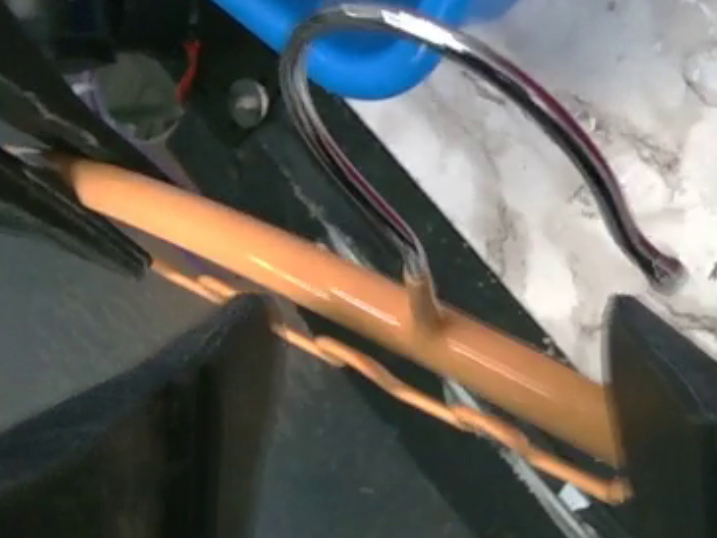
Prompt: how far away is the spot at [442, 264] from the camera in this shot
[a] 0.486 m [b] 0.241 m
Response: a

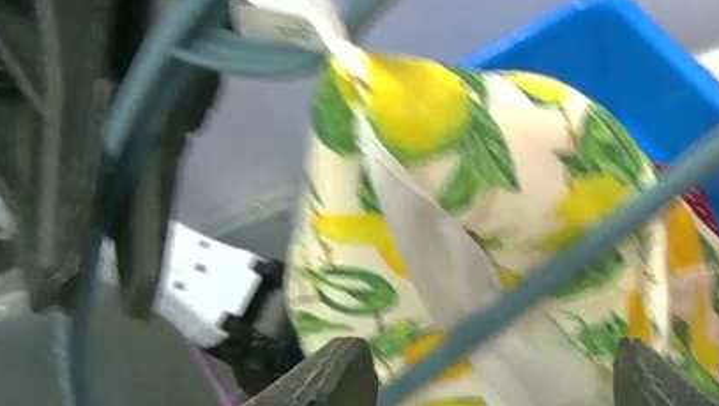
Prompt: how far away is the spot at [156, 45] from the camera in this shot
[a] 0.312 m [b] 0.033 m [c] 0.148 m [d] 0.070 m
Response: c

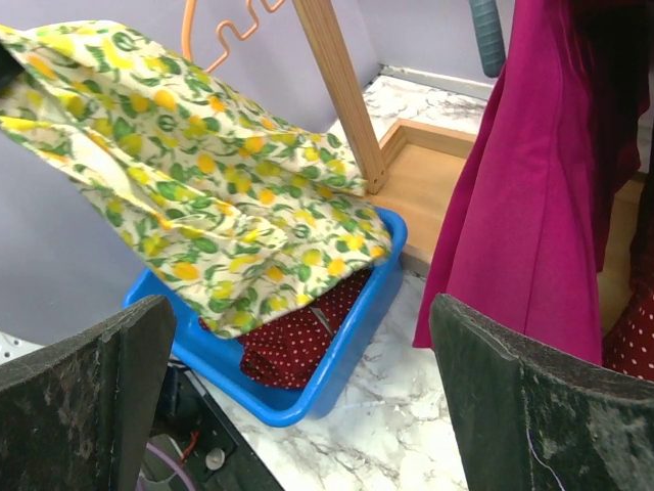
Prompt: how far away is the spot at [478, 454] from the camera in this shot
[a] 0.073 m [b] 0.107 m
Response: b

